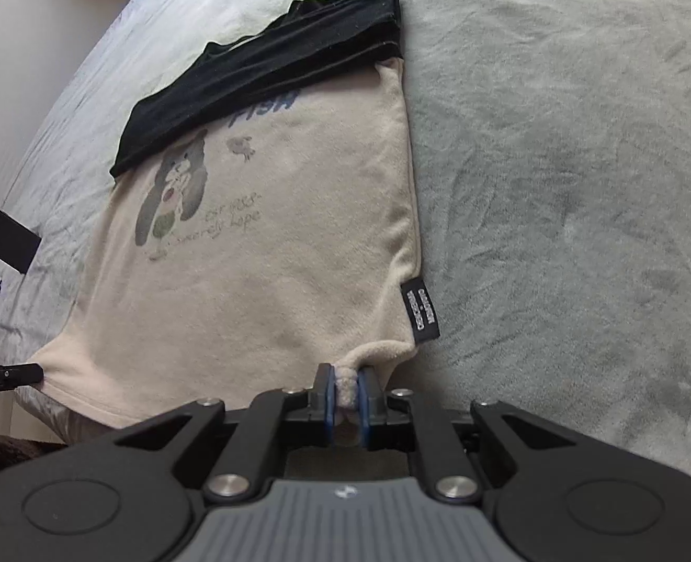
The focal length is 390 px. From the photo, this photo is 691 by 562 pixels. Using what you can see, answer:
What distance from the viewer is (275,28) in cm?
38.2

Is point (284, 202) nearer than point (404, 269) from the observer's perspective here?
No

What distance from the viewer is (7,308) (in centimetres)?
53.7

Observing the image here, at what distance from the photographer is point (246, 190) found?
30.3cm

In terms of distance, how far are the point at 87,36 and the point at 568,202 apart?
263.0cm

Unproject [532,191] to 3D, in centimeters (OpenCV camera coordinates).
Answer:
(10.8, -5.1, 20.2)

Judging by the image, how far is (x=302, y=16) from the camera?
376 mm

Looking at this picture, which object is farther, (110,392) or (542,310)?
(110,392)

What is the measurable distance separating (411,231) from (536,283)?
0.249ft

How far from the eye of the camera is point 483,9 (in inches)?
10.92

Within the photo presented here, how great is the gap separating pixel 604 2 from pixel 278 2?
0.439 metres

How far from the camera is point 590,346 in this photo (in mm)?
158

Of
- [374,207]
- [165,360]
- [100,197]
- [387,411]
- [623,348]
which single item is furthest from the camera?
[100,197]

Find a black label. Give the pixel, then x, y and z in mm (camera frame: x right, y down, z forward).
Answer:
[420,311], at (38, 16, 197)

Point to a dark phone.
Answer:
(1, 235)

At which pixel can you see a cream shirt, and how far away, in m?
(262, 271), 0.261 m

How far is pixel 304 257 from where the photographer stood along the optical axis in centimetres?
24.9

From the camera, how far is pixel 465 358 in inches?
7.30

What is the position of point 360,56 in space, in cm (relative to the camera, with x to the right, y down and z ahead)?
(1.3, -19.0, 29.2)

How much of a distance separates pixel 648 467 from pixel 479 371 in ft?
0.433
